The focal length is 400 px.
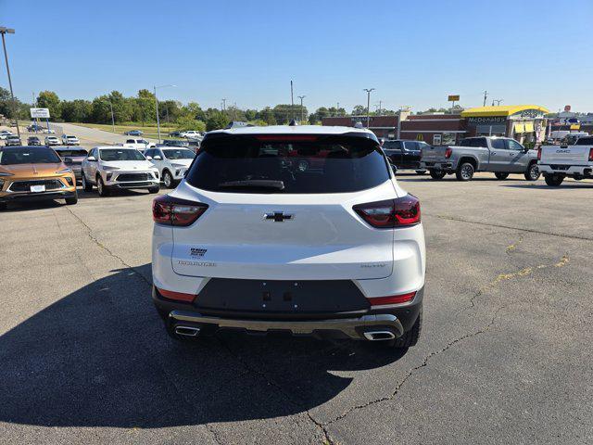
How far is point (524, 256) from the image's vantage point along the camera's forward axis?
6.26 m

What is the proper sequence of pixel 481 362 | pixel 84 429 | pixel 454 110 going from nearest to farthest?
pixel 84 429 < pixel 481 362 < pixel 454 110

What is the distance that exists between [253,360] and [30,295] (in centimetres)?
318

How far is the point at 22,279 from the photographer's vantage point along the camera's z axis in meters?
5.32

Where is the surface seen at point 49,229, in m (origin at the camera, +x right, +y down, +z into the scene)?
(-5.21, 0.15, 8.42)

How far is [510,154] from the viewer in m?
19.2

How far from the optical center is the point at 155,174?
14.0 metres

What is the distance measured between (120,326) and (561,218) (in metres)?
9.56

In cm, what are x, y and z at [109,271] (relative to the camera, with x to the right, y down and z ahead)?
(-262, 68, 559)

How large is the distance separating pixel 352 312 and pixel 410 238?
2.11 feet

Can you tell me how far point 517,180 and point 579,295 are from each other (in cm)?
1786

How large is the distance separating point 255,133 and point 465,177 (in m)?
18.5

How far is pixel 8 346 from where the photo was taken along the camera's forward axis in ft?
11.6

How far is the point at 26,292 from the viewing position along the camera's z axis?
484 cm

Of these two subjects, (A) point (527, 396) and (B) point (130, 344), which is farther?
(B) point (130, 344)

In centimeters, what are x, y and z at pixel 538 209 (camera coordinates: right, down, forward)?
(643, -36, 1059)

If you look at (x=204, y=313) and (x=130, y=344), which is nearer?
(x=204, y=313)

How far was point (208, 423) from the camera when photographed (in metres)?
2.54

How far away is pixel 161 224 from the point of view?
2791mm

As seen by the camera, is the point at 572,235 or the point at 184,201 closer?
the point at 184,201

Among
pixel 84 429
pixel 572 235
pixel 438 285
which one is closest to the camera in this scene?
pixel 84 429

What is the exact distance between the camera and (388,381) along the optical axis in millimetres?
2971

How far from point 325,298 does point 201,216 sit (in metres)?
0.98
